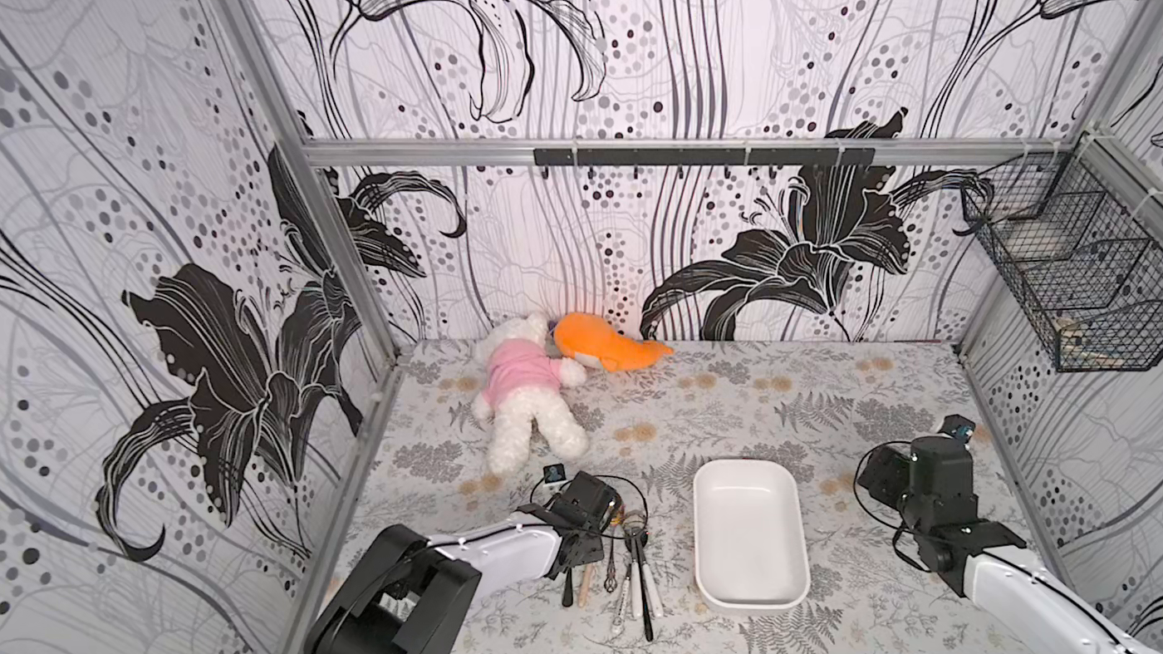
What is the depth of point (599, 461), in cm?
106.7
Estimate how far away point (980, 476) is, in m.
1.042
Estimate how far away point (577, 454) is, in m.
1.052
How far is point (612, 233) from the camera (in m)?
1.083
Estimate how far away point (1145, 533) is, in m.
0.832
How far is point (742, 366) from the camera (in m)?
1.212
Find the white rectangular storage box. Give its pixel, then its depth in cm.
(749, 549), 94.4 cm
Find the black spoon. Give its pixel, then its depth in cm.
(641, 599), 90.0 cm
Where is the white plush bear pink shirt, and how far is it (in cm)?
(522, 386), 104.9 cm
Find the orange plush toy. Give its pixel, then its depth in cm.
(586, 336), 116.9 cm
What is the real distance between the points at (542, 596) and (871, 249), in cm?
82.4
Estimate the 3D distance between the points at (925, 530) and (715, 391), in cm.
55.8
